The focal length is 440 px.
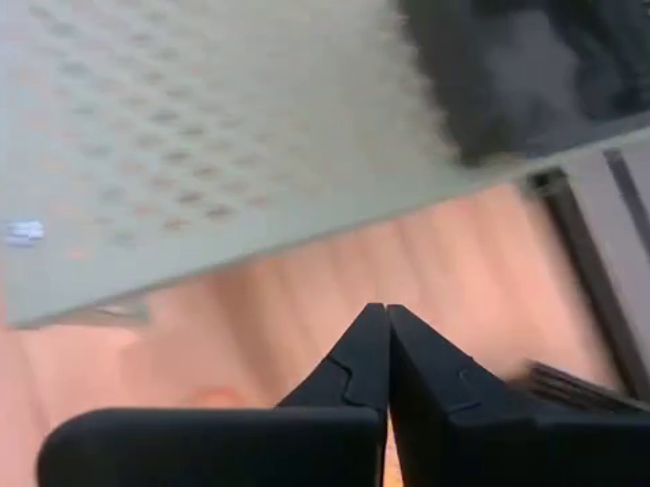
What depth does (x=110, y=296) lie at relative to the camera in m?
0.144

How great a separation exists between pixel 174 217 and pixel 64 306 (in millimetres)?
43

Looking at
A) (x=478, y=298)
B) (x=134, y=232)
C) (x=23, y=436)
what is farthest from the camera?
(x=478, y=298)

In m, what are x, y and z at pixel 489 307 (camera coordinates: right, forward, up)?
(0.125, 0.327, -0.049)

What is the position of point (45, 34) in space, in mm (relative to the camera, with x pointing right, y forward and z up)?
(-96, 156, 72)

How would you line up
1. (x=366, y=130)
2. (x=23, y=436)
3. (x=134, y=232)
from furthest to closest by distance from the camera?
(x=23, y=436) > (x=366, y=130) > (x=134, y=232)

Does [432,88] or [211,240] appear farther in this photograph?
[432,88]

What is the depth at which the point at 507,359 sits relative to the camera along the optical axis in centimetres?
32.0

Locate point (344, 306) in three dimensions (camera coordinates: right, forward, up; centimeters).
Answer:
(1.4, 30.9, -4.4)

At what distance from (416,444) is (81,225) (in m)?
0.125

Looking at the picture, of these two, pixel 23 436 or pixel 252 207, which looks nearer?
pixel 252 207

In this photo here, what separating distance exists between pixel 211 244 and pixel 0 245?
0.063 meters

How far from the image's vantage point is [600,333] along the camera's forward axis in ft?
1.107

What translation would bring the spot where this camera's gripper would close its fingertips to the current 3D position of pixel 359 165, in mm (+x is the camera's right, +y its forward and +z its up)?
(-4, 58, 49)

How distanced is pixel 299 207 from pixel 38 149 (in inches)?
3.42

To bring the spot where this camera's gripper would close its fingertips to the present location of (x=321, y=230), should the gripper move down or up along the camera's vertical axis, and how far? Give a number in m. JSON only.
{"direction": "up", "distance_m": 0.024}

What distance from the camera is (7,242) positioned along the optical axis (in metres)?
0.142

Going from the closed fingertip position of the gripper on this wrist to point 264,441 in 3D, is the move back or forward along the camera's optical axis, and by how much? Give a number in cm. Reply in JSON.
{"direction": "back", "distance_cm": 7.4}

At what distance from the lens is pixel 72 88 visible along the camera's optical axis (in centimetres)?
15.4

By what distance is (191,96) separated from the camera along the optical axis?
0.527 feet

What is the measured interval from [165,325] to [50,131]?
16.6 cm

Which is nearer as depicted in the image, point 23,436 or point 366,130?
point 366,130

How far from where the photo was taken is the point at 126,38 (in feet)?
0.528

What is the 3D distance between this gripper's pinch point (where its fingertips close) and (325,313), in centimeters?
20.1

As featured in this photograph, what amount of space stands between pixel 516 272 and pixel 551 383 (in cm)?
8.7

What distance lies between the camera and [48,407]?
0.882ft

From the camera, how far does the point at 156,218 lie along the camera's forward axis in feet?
0.494
